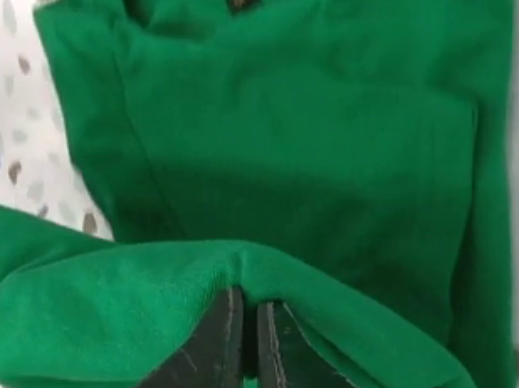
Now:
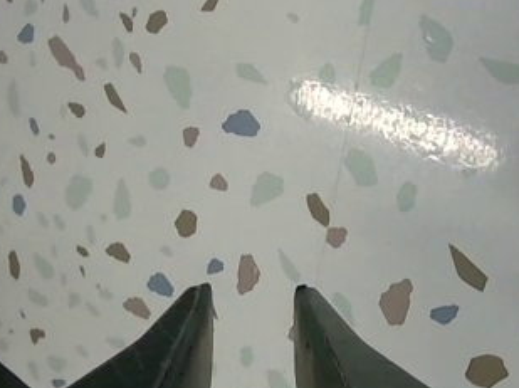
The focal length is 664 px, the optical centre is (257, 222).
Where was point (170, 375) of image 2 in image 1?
on the gripper
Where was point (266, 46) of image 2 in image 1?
hidden
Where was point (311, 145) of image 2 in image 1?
hidden
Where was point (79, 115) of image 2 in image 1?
hidden
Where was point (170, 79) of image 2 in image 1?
hidden
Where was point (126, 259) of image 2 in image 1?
out of view
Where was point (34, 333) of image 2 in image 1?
out of view
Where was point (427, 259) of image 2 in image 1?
out of view
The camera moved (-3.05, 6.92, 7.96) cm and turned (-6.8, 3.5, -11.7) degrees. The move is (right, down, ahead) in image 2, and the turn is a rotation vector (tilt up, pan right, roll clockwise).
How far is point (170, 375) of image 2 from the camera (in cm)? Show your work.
Match in image 1: it moves with the camera, so can't triangulate
Estimated depth ≈ 9.4 cm
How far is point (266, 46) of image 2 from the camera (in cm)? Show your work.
Match in image 1: hidden, so can't triangulate
Estimated depth ≈ 25.2 cm
